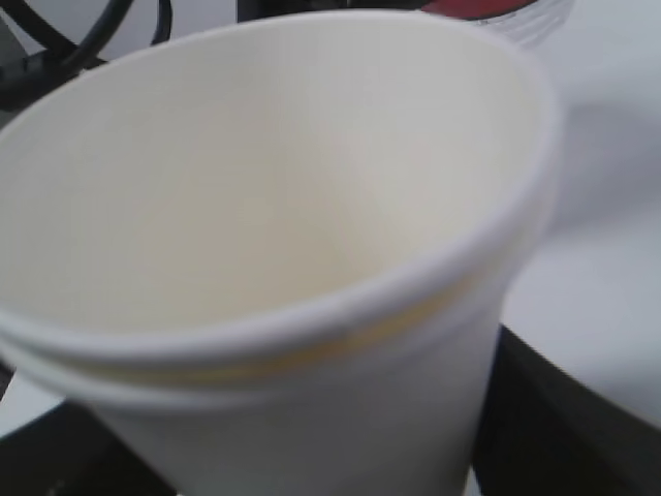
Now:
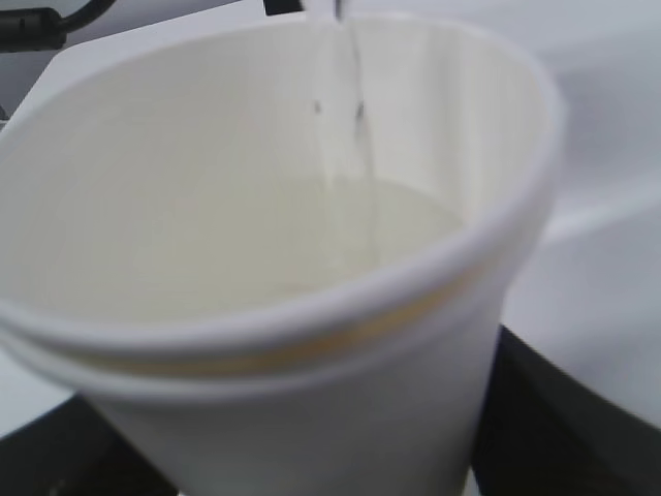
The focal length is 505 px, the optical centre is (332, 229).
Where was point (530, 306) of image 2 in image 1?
[619, 286]
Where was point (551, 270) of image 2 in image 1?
[638, 249]
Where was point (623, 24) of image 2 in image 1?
out of view
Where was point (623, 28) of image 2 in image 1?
out of view
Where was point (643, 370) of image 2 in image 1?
out of view
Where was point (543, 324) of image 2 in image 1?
[636, 302]
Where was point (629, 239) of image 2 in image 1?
out of view
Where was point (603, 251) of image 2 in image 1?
out of view
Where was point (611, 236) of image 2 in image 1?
out of view
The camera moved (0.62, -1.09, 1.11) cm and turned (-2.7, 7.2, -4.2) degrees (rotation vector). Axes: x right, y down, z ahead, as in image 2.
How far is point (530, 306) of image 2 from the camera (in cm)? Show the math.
In image 1: (619, 286)
Lens distortion: small
Without the rotation = (619, 286) rotated by (2.7, -7.2, 4.2) degrees = (535, 277)
Parallax in y = 277 − 306 = -29 px
Pixels from centre = 277 − 229 = 48 px
Depth = (focal length × move down − pixels from centre × move ahead) ÷ parallax = (505 × (-1.09) − 48 × 1.11) ÷ (-29) = (-550.45 − 53.28) ÷ (-29) = -603.73 ÷ (-29) = 20.8 cm
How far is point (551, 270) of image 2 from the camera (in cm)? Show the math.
In image 1: (638, 249)
Lens distortion: small
Without the rotation = (638, 249) rotated by (2.7, -7.2, 4.2) degrees = (555, 243)
Parallax in y = 243 − 270 = -27 px
Pixels from centre = 243 − 229 = 14 px
Depth = (focal length × move down − pixels from centre × move ahead) ÷ parallax = (505 × (-1.09) − 14 × 1.11) ÷ (-27) = (-550.45 − 15.54) ÷ (-27) = -565.99 ÷ (-27) = 21.0 cm
